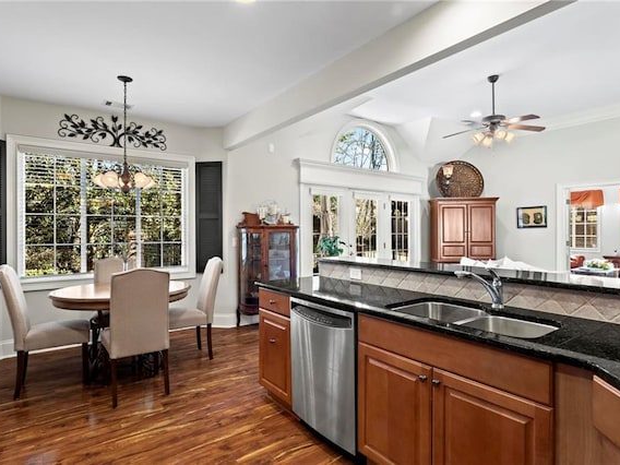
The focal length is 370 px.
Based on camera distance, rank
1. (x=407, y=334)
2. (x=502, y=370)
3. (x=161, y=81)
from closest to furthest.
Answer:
(x=502, y=370), (x=407, y=334), (x=161, y=81)

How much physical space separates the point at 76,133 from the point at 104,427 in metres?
3.36

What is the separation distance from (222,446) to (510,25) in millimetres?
2914

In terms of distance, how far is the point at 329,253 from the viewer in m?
5.37

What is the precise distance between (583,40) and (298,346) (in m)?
3.73

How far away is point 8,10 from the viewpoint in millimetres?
2427

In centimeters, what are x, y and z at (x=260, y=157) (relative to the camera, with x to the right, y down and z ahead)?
(-71, -107, 530)

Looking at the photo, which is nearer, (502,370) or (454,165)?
(502,370)

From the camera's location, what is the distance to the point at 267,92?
3.83 meters

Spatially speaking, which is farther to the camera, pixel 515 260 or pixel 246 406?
pixel 515 260

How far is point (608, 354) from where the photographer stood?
1.23 meters

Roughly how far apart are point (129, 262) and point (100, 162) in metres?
1.53

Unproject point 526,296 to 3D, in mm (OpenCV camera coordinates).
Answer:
(1120, 330, 1890)

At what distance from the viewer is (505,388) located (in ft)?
4.53

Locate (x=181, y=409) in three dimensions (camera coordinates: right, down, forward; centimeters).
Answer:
(-95, 132, 276)

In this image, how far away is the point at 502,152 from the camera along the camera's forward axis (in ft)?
22.3

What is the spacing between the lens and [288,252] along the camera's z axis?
5.12 meters

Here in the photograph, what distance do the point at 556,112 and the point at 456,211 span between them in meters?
2.12

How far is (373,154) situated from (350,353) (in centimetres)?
502

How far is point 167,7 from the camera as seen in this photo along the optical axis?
7.80 ft

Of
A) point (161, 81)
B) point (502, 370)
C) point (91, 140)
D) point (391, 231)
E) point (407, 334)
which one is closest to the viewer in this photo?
point (502, 370)

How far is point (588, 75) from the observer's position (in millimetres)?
4250
